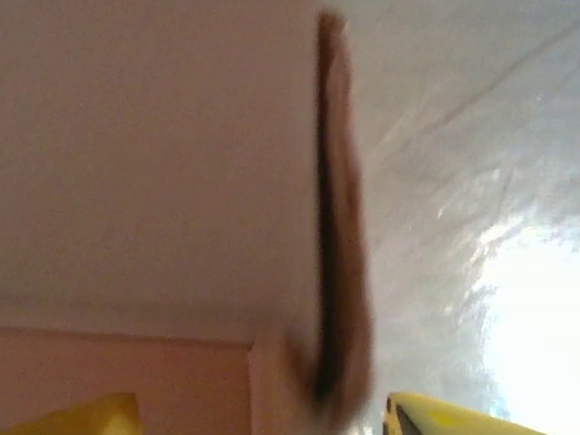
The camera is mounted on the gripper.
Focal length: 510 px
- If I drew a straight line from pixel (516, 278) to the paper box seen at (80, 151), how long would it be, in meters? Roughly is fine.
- ~0.09 m.
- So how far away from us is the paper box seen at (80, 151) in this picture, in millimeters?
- ~73 mm.
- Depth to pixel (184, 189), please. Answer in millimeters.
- ~82 mm.
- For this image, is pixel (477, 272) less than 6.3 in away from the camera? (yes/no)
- Yes.
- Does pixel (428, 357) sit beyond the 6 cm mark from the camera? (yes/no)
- Yes.
